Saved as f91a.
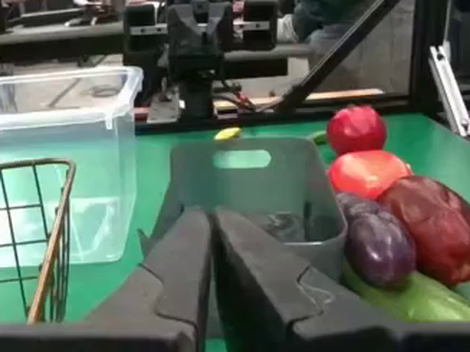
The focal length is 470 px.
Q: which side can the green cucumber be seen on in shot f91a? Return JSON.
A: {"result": "right"}
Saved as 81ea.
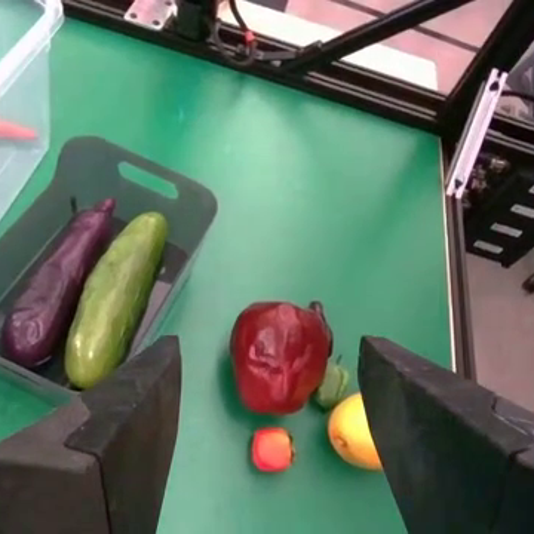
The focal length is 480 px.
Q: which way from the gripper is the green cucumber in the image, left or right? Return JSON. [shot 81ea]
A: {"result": "left"}
